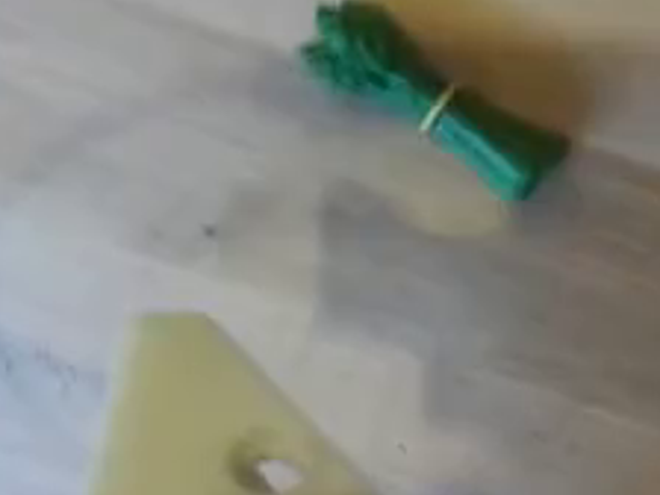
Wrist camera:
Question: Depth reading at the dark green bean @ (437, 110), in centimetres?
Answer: Approximately 38.6 cm.

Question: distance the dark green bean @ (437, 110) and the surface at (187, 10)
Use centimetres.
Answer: Approximately 10.8 cm.

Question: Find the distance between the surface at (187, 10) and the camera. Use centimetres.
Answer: Approximately 41.8 cm.

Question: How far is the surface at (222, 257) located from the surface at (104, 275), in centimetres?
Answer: Approximately 4.6 cm.

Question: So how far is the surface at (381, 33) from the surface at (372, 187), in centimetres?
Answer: Approximately 5.7 cm.

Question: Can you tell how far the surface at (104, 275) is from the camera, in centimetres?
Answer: Approximately 41.5 cm.

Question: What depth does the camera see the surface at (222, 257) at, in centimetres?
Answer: Approximately 41.0 cm.

